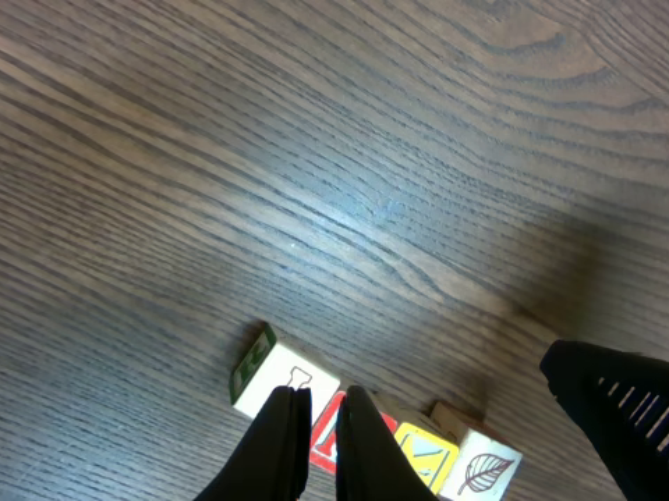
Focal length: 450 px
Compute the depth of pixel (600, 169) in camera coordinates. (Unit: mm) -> 228 millimeters.
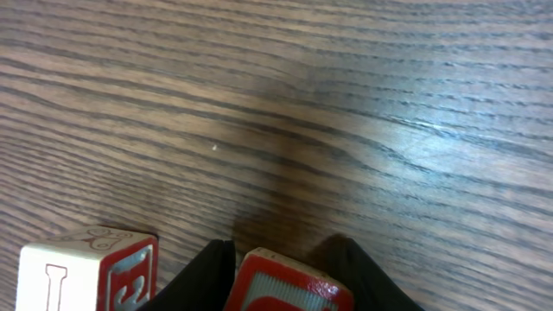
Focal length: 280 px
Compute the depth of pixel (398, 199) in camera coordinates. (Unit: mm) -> 94 millimeters.
